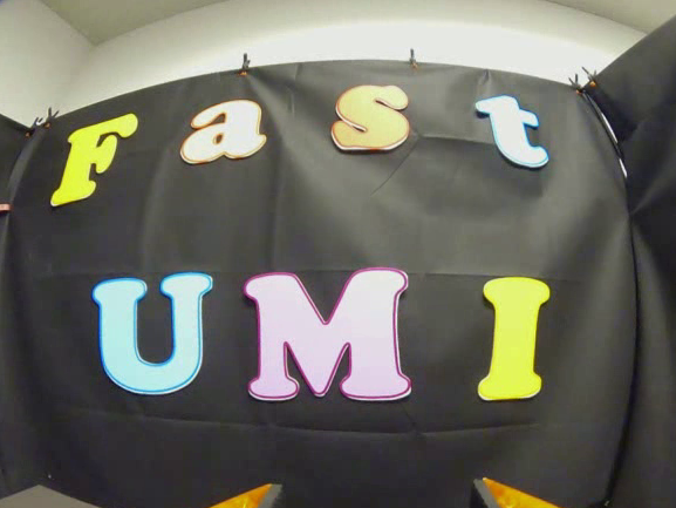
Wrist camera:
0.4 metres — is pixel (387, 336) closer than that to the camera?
no
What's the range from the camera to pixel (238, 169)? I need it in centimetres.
The camera is 90.2 centimetres from pixel (238, 169).
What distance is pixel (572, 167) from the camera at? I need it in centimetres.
About 87.4 centimetres from the camera.
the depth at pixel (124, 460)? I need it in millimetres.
I'd say 719 millimetres.
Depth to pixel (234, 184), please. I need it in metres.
Roughly 0.890 metres from the viewpoint.
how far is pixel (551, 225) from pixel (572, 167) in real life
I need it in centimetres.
23.2 centimetres
